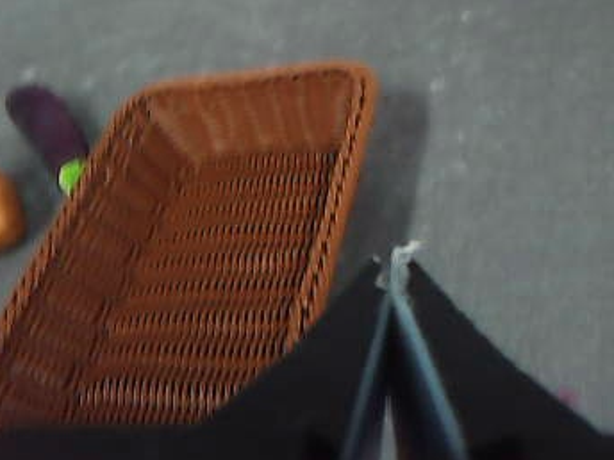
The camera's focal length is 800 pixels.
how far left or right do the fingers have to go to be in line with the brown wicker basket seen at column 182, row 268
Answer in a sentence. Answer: That's 14.1 centimeters left.
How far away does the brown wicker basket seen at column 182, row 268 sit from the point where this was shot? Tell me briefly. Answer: Close to 52.3 centimeters.
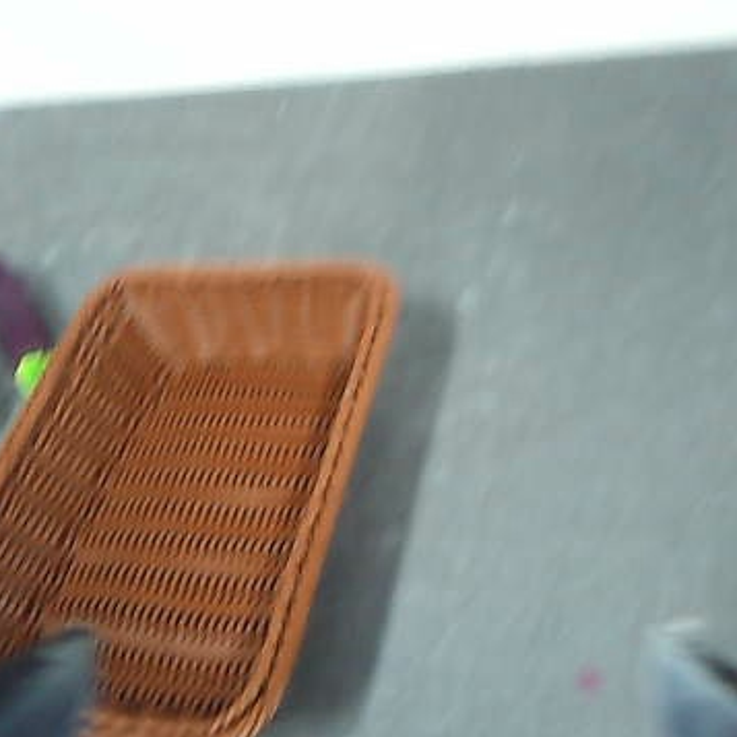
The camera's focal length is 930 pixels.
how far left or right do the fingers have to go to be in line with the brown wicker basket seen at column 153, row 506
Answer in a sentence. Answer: That's 13.1 centimeters left.
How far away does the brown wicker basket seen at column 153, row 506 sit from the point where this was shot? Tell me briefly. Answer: Close to 51.6 centimeters.
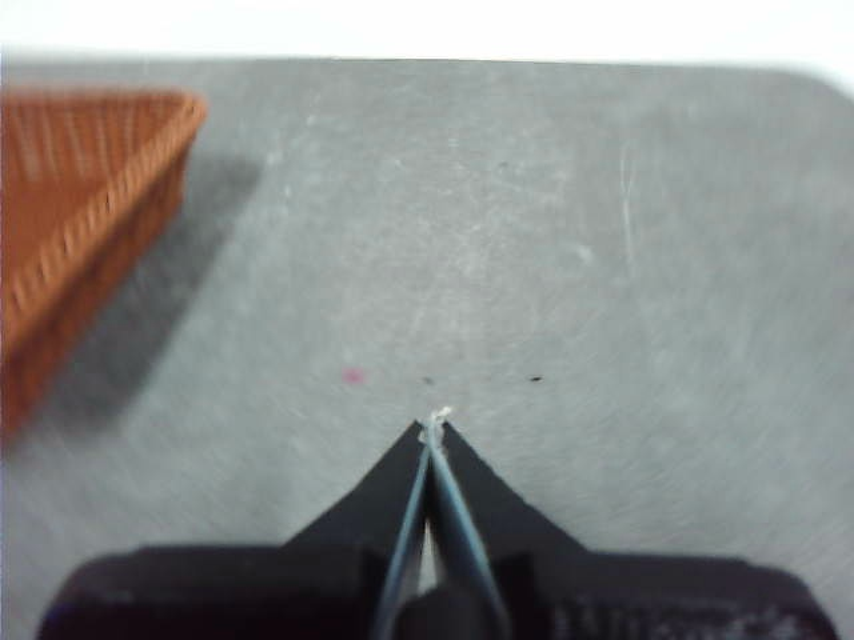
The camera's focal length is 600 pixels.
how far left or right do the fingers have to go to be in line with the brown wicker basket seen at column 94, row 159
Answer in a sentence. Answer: That's 24.0 centimeters left.
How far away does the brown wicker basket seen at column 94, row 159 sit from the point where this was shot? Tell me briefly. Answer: Close to 42.4 centimeters.
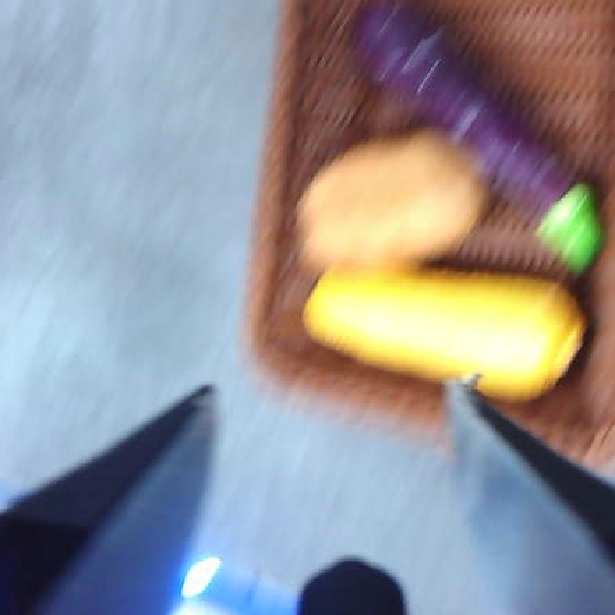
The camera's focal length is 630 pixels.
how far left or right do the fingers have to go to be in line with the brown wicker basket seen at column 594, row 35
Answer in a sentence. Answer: That's 12.0 centimeters right.
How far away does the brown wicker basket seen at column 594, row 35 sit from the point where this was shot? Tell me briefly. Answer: Close to 30.2 centimeters.
